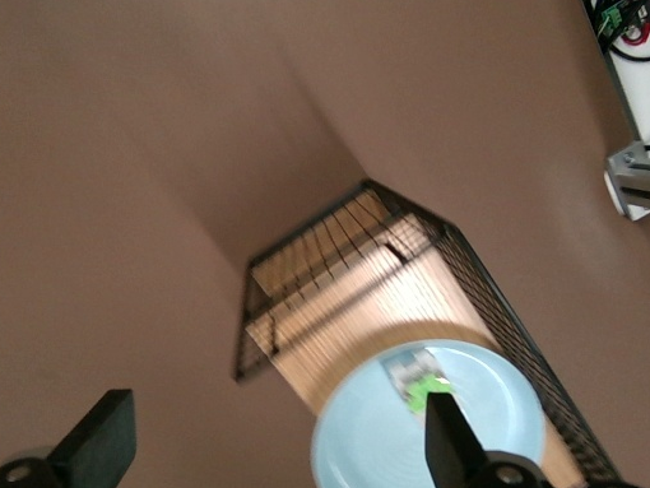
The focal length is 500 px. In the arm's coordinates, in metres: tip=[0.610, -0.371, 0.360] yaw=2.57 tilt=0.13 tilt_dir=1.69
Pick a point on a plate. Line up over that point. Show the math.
Plate: pixel (374, 480)
Spot straight below the gripper: (272, 227)
Error right in the image ≈ 0.075 m
Error up in the image ≈ -0.189 m
Image right, in the arm's axes = (cos(yaw), sin(yaw)) = (cos(2.57), sin(2.57)) = (-0.841, 0.541)
Image up, in the arm's axes = (-sin(yaw), cos(yaw)) = (-0.541, -0.841)
Move = error right × image right + error up × image up = 0.075 × (-0.841, 0.541) + (-0.189) × (-0.541, -0.841) = (0.039, 0.200) m
New position = tip + move = (0.610, -0.371) + (0.039, 0.200) = (0.649, -0.171) m
Length of the move = √(0.039² + 0.200²) = 0.204 m
Lined up to begin with (within 0.02 m)? 0.204 ≥ 0.02, so no
